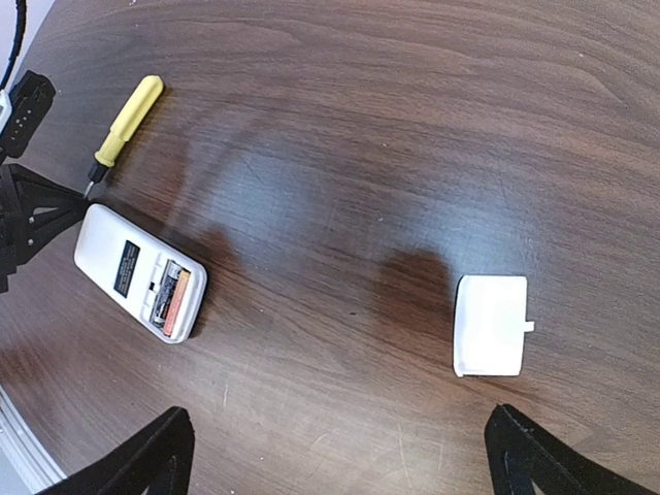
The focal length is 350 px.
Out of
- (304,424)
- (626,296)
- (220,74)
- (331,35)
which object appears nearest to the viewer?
(626,296)

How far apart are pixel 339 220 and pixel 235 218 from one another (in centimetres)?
6.5

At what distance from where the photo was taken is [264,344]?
191 millimetres

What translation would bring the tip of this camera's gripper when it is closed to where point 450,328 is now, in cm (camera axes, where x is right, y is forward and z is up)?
(5.5, 7.1, 1.4)

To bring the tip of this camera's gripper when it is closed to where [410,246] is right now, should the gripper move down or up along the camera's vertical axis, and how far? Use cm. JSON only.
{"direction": "up", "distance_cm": 5.4}

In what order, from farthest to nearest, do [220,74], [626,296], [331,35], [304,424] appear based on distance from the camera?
[220,74], [331,35], [304,424], [626,296]

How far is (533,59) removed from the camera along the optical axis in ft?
0.529

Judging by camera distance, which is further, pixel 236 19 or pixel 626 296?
pixel 236 19

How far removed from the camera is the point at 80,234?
0.228 m

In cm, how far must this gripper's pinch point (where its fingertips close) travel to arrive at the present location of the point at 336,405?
8.9

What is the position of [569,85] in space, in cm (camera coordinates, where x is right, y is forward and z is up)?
(13.4, 15.4, 9.1)

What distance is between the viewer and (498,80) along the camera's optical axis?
0.167m

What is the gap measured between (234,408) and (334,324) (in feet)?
0.282

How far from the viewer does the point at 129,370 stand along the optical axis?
0.221 m

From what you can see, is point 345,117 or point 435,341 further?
point 345,117

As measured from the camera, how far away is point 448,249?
0.549ft

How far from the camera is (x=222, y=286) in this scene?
0.664ft

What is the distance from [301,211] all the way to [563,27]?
0.202m

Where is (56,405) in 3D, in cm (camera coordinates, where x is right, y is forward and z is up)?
(-28.8, 25.4, -16.6)

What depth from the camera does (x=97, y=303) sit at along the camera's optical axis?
0.238 m

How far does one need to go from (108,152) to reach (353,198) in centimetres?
20.1

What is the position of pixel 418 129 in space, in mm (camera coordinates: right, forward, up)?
(45, 178, 62)

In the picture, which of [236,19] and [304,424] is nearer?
[304,424]

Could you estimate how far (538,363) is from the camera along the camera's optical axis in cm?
14.8

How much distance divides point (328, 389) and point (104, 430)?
0.718 feet

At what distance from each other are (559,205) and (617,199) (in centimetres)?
3.7

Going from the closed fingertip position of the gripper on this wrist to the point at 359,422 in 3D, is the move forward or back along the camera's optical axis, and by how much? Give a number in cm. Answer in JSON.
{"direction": "forward", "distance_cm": 7.9}
